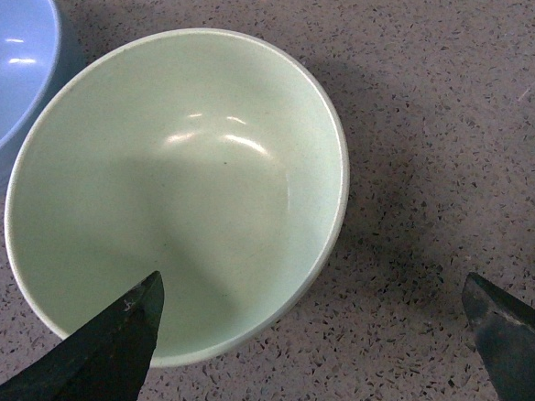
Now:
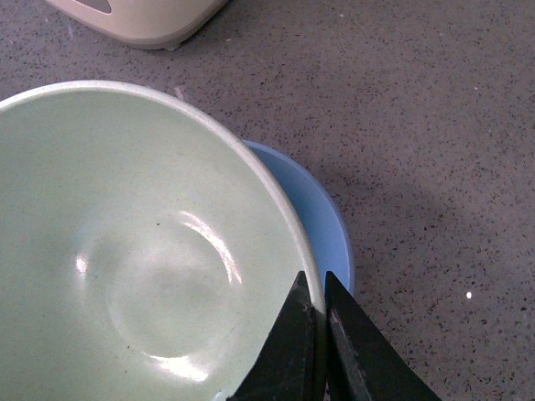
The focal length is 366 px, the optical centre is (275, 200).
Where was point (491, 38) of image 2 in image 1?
out of view
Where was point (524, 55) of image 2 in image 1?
out of view
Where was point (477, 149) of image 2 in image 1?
out of view
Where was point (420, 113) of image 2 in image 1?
out of view
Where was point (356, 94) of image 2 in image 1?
out of view
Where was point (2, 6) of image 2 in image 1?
out of view
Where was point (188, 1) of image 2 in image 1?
out of view
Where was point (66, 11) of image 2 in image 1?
out of view
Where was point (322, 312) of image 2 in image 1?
on the gripper
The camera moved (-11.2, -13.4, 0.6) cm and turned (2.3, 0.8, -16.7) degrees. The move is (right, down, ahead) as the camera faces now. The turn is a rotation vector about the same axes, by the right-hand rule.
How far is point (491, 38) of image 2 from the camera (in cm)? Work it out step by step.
Same point in image 1: out of view, so can't triangulate
Depth ≈ 29.2 cm
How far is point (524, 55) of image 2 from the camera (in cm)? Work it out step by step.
Same point in image 1: out of view, so can't triangulate
Depth ≈ 28.4 cm
